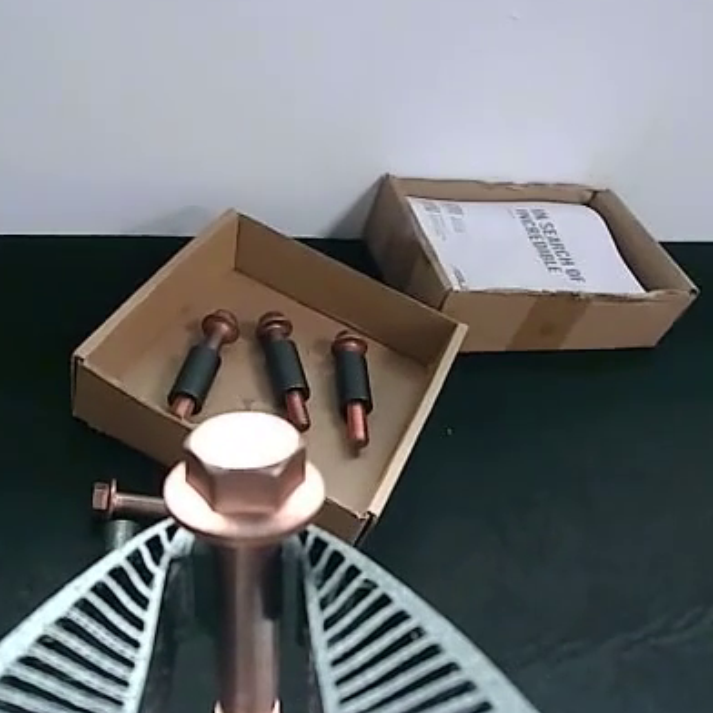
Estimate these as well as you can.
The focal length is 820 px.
What distance is there between the box at (512, 319) and the copper bolt at (244, 490)?
[A] 45.7 cm [B] 97.0 cm
A
The box at (512, 319) — depth?
[A] 22.3 cm [B] 34.8 cm [C] 54.1 cm
C
Roughly how long would you say the box at (512, 319) is?
[A] 22.2 cm [B] 33.3 cm [C] 14.9 cm
A
How far does the camera sit from the copper bolt at (244, 490)?
[A] 15.8 cm [B] 11.1 cm
B
